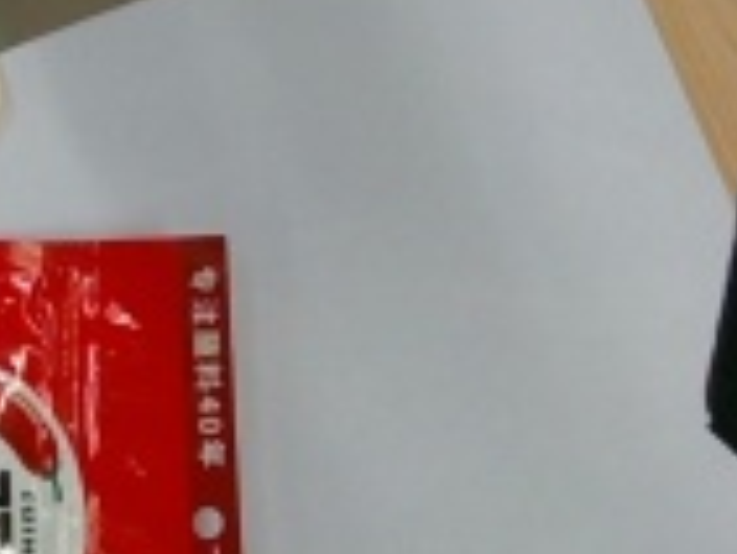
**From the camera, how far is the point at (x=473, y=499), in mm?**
Looks like 381 millimeters.

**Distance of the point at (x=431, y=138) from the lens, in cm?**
It's about 40.2 centimeters away.

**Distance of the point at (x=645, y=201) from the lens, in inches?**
17.6 inches.

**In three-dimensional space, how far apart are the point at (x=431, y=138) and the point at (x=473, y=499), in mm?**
About 120 millimeters, straight-line.

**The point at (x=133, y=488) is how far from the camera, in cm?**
31.0 centimeters, roughly.

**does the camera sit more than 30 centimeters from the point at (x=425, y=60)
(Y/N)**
Y

